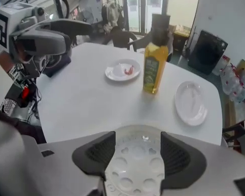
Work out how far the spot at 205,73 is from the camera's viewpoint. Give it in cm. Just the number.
121.5

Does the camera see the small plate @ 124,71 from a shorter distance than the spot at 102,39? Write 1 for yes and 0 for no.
1

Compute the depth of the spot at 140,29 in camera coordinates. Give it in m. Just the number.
2.811

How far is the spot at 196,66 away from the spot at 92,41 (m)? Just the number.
5.091

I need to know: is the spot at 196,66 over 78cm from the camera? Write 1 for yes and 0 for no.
1

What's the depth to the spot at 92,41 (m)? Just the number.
3.848

